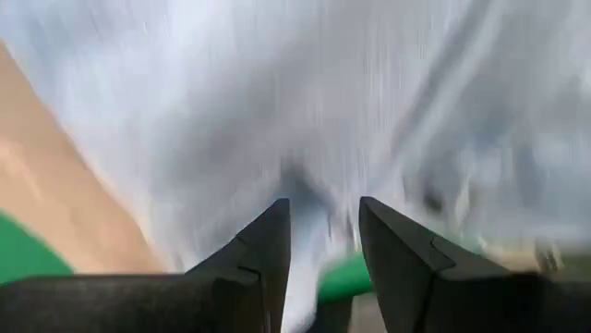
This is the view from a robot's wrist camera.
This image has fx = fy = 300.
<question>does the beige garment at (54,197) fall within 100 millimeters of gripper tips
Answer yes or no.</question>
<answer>no</answer>
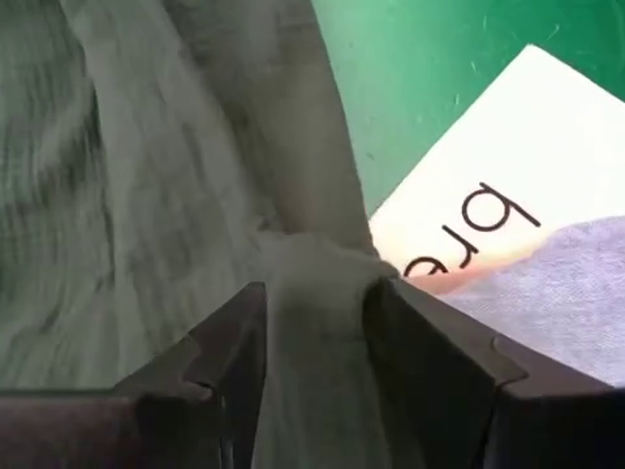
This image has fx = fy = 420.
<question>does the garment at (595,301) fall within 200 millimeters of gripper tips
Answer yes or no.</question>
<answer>yes</answer>
